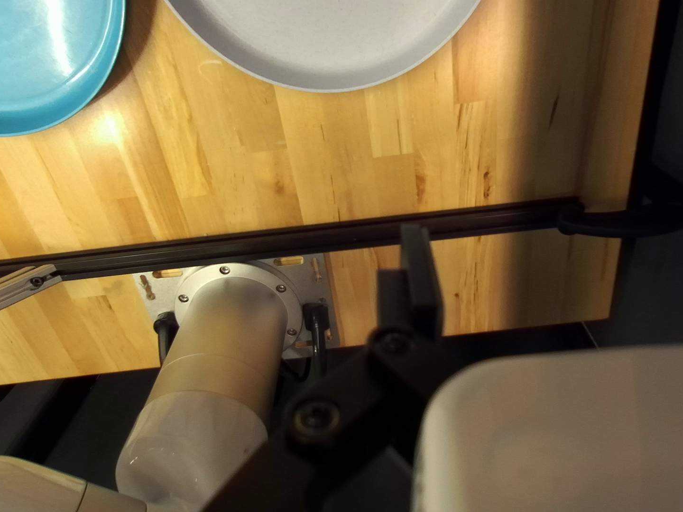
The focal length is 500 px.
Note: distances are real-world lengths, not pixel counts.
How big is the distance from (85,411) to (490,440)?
0.878 metres

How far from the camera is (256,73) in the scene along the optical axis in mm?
375

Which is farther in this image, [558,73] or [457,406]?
[558,73]

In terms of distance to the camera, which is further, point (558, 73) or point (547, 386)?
point (558, 73)

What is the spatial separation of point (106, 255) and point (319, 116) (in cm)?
24.3

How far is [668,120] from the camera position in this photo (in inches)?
19.53

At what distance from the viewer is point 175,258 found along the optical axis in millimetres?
475

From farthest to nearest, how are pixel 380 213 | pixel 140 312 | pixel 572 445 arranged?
1. pixel 140 312
2. pixel 380 213
3. pixel 572 445

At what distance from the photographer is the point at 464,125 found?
0.415 meters

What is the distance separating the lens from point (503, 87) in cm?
39.8

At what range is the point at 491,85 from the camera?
1.304 feet

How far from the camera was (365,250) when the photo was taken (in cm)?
47.8

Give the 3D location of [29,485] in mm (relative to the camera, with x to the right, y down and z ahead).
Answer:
(-155, 114, 258)

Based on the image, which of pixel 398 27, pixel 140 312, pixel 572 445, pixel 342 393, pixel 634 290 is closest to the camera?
pixel 572 445

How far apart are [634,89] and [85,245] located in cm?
50.2

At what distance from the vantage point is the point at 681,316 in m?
0.531

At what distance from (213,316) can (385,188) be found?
0.185m

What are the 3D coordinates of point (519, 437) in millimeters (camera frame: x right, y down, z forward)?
(24, 24, 66)

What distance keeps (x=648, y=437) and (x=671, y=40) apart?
444 millimetres

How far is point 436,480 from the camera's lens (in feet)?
0.213

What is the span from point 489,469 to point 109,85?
0.429 meters

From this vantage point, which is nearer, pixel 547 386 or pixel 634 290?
pixel 547 386

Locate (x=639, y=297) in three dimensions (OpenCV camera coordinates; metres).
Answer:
(0.362, 0.050, 0.596)
